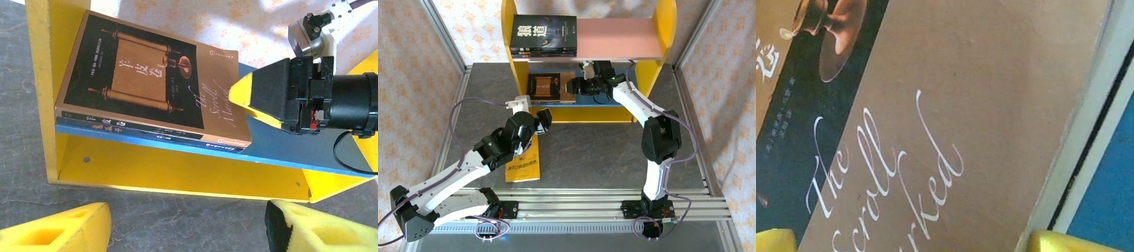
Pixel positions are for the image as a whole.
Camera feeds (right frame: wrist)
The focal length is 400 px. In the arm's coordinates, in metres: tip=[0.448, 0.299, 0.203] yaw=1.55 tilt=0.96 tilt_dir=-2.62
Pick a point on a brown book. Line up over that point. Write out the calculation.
Brown book: pixel (918, 92)
Going straight down, the gripper lands at: (929, 248)
Offset right in the picture ≈ 0.000 m
Offset up in the picture ≈ 0.040 m
Picture right, in the arm's axes = (cos(yaw), sin(yaw)) = (cos(1.55), sin(1.55)) = (0.021, 1.000)
Picture up, in the arm's axes = (-sin(yaw), cos(yaw)) = (-1.000, 0.021)
Move = offset right × picture right + offset up × picture up = 0.000 × (0.021, 1.000) + 0.040 × (-1.000, 0.021) = (-0.040, 0.001) m
New position = tip + move = (0.448, 0.299) + (-0.040, 0.001) = (0.408, 0.300) m
Length of the move = √((-0.040)² + 0.001²) = 0.040 m
Lined up to begin with (within 0.02 m)? 0.040 ≥ 0.02, so no
